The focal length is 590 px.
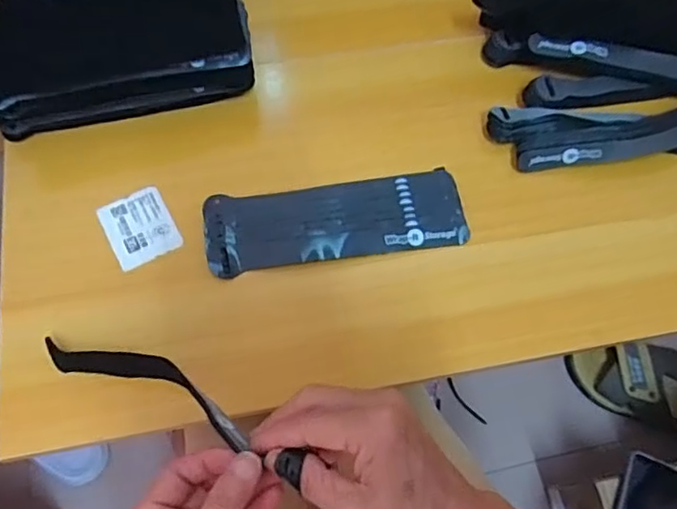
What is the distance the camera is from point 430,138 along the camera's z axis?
51.7cm

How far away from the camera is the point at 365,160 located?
0.520 metres

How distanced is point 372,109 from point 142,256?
240mm

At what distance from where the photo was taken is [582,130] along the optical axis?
1.587 ft

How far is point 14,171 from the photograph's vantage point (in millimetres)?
470

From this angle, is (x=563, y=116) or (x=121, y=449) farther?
(x=121, y=449)

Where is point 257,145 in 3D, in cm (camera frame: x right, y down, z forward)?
(-7.2, -9.7, 52.2)

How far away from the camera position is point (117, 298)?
1.402 ft

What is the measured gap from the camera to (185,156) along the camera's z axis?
1.644 feet

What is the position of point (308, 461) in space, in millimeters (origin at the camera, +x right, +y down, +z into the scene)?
(-15, 105, 299)

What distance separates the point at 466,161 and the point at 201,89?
0.230 m

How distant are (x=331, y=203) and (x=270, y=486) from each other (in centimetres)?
22.5

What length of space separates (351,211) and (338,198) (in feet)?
0.053

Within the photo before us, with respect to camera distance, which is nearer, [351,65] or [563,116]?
[563,116]

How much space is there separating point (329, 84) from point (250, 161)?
0.348 feet

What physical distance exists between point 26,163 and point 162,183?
109 millimetres

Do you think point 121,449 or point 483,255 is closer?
point 483,255

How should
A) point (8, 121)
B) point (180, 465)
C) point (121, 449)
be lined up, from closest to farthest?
point (180, 465)
point (8, 121)
point (121, 449)

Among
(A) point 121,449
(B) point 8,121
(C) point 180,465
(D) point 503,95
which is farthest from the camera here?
(A) point 121,449

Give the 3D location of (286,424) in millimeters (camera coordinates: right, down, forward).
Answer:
(-28, 89, 310)

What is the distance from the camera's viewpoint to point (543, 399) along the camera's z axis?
2.981 feet

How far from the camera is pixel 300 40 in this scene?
555 mm

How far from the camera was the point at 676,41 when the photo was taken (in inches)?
20.62
